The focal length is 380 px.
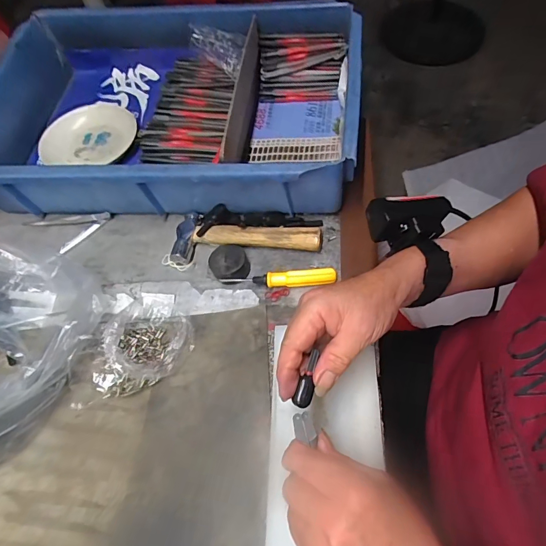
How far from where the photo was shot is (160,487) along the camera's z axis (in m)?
0.32

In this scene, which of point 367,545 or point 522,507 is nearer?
point 367,545

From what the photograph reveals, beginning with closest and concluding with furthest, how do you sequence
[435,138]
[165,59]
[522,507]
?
[522,507] → [165,59] → [435,138]

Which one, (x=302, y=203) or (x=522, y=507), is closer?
(x=522, y=507)

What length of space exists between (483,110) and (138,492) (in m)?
1.72

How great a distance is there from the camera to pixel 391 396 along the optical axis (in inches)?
15.88

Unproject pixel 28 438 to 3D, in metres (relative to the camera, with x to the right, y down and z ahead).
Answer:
(-0.209, 0.147, 0.353)

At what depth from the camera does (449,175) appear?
936 mm

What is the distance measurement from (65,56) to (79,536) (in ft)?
2.06

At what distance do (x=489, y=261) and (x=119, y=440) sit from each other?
358 mm

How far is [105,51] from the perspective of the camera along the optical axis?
623 millimetres

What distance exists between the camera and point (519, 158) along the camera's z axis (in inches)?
34.32

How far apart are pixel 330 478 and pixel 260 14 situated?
1.825 ft

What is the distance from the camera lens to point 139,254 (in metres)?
0.46

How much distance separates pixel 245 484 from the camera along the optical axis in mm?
301

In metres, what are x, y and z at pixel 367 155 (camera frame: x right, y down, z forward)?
(0.113, -0.133, 0.451)

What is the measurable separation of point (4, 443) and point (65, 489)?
2.52 inches

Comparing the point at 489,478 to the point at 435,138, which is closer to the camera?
the point at 489,478

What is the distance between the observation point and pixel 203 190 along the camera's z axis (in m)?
0.42

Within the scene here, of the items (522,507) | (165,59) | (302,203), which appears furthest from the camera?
(165,59)

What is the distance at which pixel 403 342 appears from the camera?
1.512 ft

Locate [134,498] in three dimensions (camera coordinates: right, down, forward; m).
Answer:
(-0.112, 0.187, 0.315)

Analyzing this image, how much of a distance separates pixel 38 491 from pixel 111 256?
23.9 cm
